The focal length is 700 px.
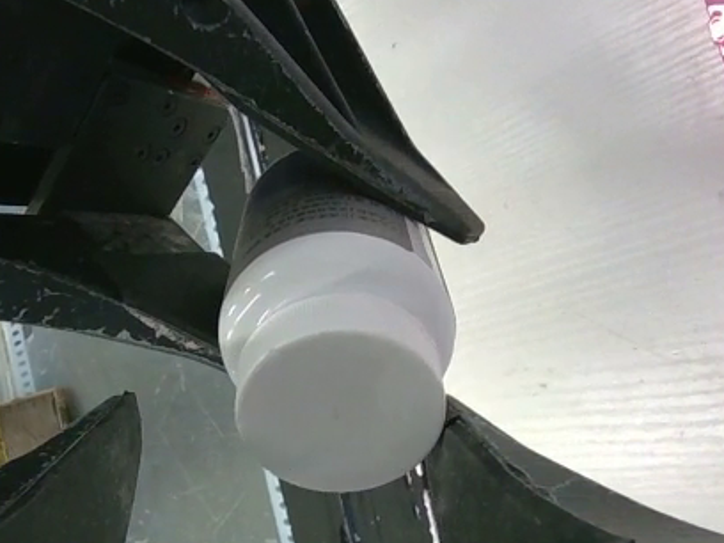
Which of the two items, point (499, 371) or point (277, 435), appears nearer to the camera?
point (277, 435)

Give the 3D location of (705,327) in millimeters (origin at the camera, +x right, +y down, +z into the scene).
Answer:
(126, 21, 268)

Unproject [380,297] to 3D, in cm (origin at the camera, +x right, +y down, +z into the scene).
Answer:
(0.3, 0.5, 12.8)

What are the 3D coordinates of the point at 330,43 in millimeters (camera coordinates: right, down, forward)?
(-8, -57, 180)

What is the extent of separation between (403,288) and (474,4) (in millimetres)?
227

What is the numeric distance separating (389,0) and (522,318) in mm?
167

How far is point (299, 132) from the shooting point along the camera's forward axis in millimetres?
144

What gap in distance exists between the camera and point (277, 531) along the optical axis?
0.433 m

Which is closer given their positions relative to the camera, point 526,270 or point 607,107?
point 607,107

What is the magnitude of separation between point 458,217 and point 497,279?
0.556 feet

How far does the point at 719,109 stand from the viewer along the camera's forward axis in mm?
262

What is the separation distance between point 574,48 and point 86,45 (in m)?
0.209

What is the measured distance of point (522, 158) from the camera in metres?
0.311

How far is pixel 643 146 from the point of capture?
279 millimetres

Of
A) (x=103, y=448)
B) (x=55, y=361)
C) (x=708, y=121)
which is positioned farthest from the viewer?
(x=55, y=361)

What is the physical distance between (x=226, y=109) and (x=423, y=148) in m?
0.163

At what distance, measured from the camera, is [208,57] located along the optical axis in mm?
133

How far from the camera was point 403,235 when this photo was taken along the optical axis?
0.143 meters

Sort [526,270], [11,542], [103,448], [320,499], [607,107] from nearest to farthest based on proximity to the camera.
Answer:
[11,542]
[103,448]
[607,107]
[526,270]
[320,499]

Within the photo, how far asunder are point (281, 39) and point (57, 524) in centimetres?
11.6

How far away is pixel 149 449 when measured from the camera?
1.721ft

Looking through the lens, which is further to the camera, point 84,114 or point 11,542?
point 84,114

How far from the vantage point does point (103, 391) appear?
22.30 inches
